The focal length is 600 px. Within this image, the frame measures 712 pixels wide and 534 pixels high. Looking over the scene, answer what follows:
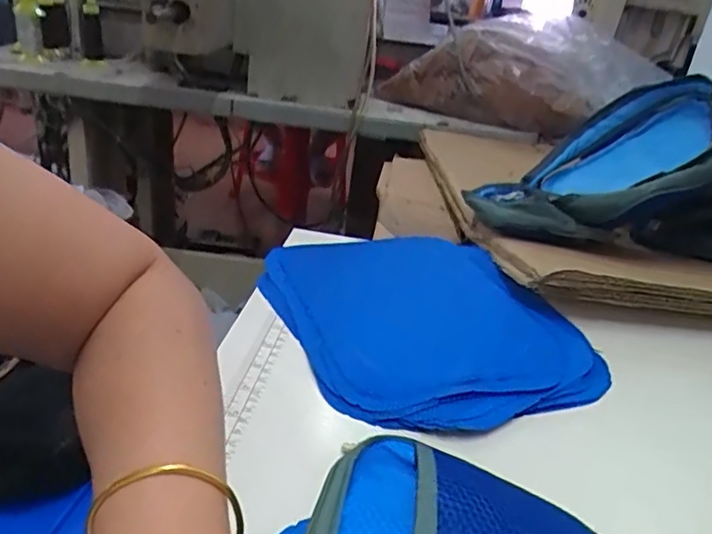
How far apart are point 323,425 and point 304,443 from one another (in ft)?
0.11

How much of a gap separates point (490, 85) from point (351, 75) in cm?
25.6

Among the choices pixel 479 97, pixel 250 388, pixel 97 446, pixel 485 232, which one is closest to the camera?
pixel 97 446

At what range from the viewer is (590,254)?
2.043 feet

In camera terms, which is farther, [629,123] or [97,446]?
[629,123]

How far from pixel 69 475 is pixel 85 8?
3.417 feet

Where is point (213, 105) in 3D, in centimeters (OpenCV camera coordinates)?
(-27.6, -31.3, 116.6)

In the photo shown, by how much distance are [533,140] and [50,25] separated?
43.06 inches

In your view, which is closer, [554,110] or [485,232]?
[485,232]

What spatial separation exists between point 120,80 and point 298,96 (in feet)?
1.17

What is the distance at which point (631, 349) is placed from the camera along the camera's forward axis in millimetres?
555

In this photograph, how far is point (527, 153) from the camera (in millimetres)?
1300

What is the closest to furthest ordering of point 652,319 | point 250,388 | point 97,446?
1. point 97,446
2. point 250,388
3. point 652,319

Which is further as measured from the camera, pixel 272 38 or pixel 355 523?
pixel 272 38

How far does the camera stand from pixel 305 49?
1.15m

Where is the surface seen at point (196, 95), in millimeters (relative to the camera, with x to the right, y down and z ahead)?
(-312, -334, 1171)

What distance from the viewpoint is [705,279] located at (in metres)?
0.56

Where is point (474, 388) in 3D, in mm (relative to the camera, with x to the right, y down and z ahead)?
(81, 83, 409)

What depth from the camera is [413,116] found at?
1.25 meters

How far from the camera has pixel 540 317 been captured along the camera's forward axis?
51.0 cm

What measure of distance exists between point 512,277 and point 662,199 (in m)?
0.17

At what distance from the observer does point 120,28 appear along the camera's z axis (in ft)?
4.20

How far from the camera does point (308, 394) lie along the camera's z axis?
630 mm
